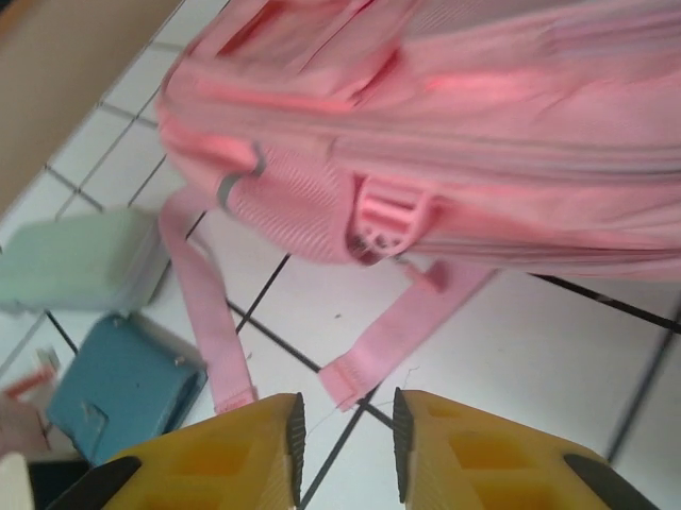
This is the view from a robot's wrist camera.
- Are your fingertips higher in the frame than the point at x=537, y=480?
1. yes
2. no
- 1.
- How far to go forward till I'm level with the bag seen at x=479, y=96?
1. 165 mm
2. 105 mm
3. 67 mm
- 2.
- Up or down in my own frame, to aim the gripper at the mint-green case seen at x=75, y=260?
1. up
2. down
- 2.
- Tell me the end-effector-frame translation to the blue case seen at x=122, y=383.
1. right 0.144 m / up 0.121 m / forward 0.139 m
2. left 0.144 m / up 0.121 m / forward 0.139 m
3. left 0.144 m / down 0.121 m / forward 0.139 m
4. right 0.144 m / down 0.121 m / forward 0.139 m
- 3.
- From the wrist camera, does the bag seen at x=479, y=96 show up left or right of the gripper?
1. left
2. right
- 2.
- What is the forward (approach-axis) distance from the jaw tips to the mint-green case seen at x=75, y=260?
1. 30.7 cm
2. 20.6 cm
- 2.
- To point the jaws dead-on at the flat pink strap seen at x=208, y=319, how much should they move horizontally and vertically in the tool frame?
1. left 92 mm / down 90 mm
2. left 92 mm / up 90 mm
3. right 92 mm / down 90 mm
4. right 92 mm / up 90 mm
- 1.
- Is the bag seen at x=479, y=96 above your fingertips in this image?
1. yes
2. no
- 1.
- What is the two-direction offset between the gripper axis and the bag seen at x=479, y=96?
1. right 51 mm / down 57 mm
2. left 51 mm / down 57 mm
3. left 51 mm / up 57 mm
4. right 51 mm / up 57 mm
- 4.
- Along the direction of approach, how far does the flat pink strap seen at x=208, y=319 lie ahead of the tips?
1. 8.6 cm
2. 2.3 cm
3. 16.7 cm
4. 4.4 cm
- 3.
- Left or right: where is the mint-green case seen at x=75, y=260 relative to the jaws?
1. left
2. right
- 1.
